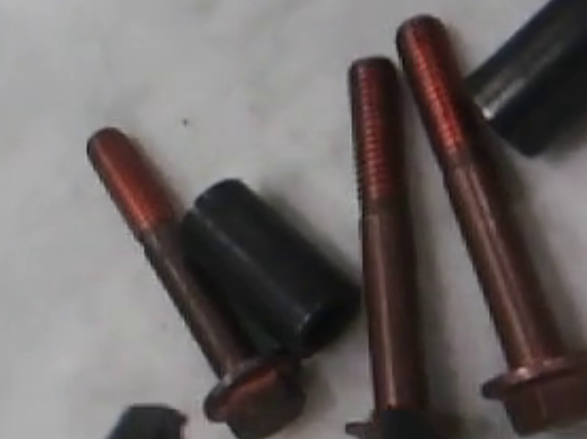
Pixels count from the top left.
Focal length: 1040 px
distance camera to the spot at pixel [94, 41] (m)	0.232
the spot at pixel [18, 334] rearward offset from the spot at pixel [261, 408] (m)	0.045
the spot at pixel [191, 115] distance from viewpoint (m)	0.218
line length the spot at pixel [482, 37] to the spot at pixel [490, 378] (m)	0.061
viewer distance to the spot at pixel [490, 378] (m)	0.183
